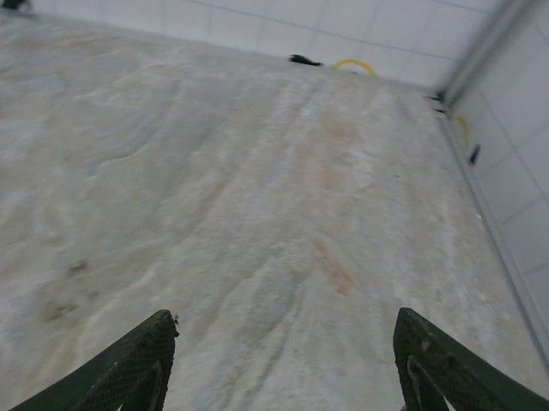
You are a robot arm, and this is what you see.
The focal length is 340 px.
Of the two, the point at (245, 137) and the point at (250, 376), the one nearest the camera is the point at (250, 376).
The distance between the lens and the point at (234, 143) is 36cm.
The distance from the camera to the point at (390, 249) is 32cm.
As the crow flies, the point at (250, 376) to the point at (223, 397) is 2cm.
